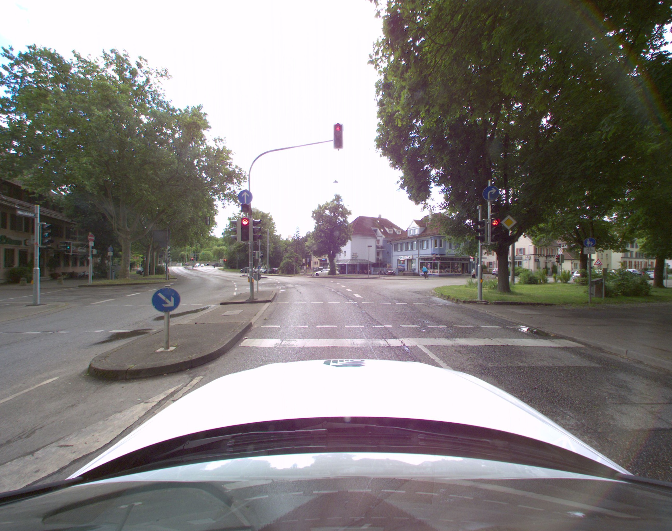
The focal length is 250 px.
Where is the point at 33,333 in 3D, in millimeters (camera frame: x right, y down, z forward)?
(-7428, 1648, 6080)

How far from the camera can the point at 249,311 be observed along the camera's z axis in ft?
27.2

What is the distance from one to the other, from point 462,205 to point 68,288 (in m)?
27.9

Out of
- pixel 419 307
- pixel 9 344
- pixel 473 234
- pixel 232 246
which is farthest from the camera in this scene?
pixel 232 246

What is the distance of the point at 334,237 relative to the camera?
3697 cm

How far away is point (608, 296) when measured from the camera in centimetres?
1311

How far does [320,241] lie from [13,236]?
3038cm

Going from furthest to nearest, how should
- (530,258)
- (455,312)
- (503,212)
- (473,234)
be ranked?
1. (530,258)
2. (473,234)
3. (503,212)
4. (455,312)

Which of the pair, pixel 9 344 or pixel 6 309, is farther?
pixel 6 309

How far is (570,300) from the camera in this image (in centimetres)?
1152

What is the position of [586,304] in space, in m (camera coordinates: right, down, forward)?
(10.59, 1.74, 10.83)

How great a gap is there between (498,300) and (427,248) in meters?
36.3

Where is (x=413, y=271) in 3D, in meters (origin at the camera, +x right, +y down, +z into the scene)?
(14.10, 1.37, 48.62)

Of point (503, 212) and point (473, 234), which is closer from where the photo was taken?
point (503, 212)

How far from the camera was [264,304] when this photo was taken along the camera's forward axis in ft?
31.7

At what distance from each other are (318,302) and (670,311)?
12.8 metres

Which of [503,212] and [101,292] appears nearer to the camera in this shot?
[503,212]

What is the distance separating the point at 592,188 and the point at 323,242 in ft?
107

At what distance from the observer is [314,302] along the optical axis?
10489mm

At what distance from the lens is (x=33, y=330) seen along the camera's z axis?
638cm

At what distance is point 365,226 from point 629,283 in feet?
160

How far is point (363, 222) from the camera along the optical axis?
6203 centimetres

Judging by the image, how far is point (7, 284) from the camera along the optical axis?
20487 millimetres
